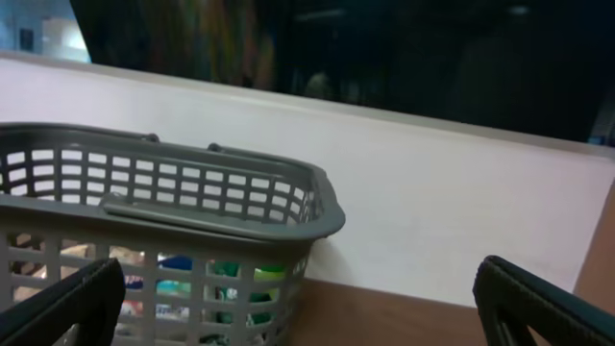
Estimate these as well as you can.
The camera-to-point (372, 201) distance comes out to 65 centimeters.
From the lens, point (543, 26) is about 59 centimeters away.
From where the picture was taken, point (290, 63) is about 64 centimeters away.
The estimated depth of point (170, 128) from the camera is 65 centimeters.
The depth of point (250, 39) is 64 centimeters.
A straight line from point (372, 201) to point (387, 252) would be 12 centimeters long.
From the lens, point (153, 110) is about 64 centimeters away.
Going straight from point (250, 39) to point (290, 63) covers 10 centimeters.
